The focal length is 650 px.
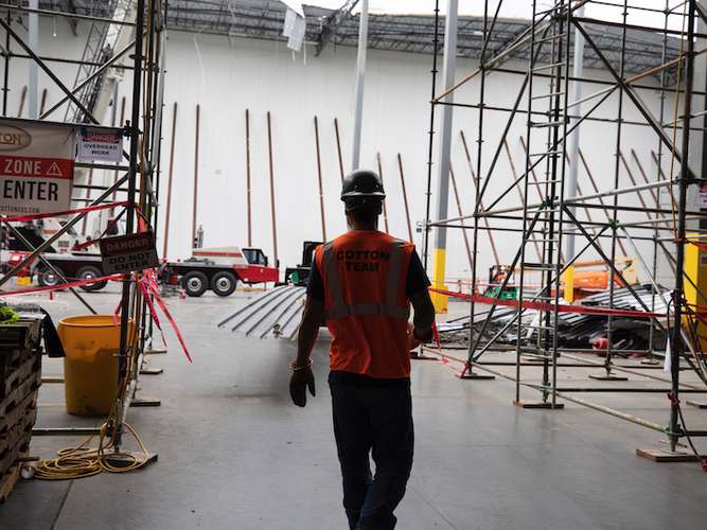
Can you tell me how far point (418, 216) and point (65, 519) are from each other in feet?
85.4

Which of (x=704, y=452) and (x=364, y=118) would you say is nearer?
(x=704, y=452)

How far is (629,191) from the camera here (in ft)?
19.5

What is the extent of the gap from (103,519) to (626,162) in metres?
30.7

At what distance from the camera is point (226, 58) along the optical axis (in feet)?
93.6

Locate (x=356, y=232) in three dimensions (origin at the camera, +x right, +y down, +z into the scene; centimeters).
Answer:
(1, -15, 303)

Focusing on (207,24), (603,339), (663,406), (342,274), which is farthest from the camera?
(207,24)

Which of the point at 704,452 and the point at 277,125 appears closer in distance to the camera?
the point at 704,452

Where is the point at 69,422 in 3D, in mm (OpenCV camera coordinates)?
(-2454, 1360, 5658)

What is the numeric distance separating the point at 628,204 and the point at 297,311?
79.0 ft

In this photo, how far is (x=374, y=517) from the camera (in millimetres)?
2799

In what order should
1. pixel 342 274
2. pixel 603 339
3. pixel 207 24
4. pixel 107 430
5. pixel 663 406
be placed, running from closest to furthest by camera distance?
pixel 342 274 < pixel 107 430 < pixel 663 406 < pixel 603 339 < pixel 207 24

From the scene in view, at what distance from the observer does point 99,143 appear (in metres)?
4.99

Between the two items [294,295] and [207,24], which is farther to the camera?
[207,24]

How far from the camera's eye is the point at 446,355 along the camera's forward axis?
10702mm

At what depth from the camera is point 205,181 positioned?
27.2m

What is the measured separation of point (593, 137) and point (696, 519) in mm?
29560

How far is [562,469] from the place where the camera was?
4921mm

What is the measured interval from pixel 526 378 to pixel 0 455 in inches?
279

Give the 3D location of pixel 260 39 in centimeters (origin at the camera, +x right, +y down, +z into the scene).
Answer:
(-413, -997, 2897)

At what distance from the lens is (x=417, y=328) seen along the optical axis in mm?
3086

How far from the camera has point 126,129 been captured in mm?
4947

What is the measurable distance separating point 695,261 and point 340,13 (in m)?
18.7
